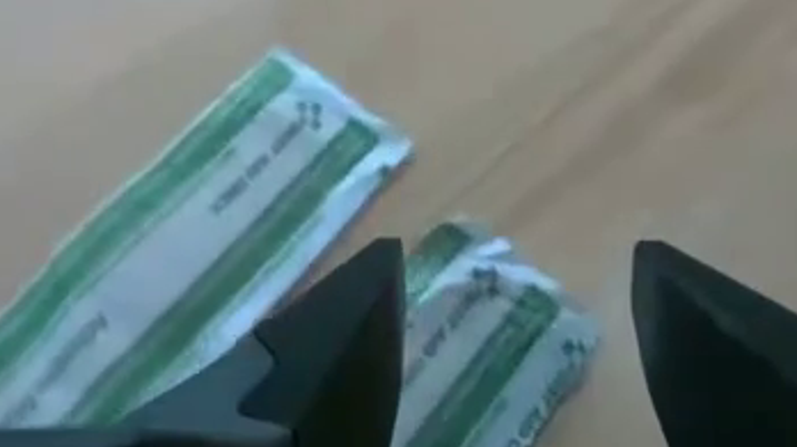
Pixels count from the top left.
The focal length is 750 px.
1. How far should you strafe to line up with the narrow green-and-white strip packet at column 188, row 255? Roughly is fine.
Left by 5 centimetres.
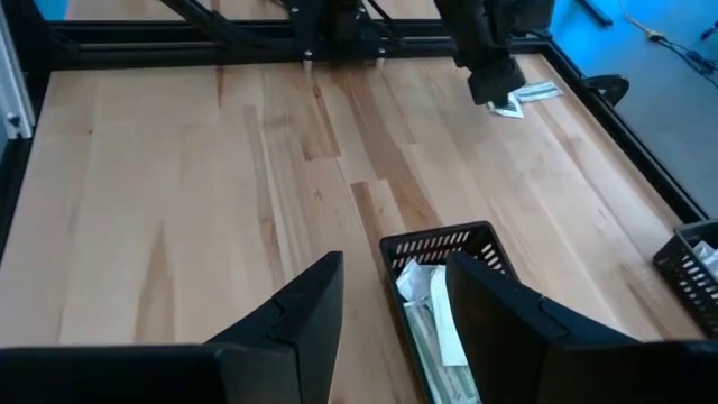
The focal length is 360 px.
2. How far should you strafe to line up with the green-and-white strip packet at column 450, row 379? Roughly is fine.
Right by 6 centimetres.
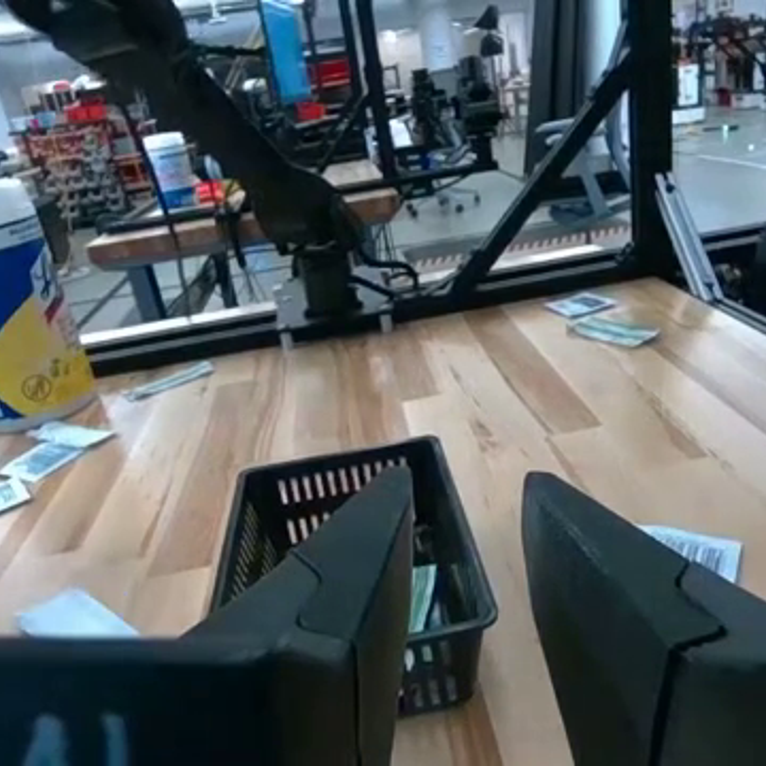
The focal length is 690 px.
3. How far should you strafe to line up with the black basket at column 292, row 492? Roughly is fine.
Left by 8 centimetres.
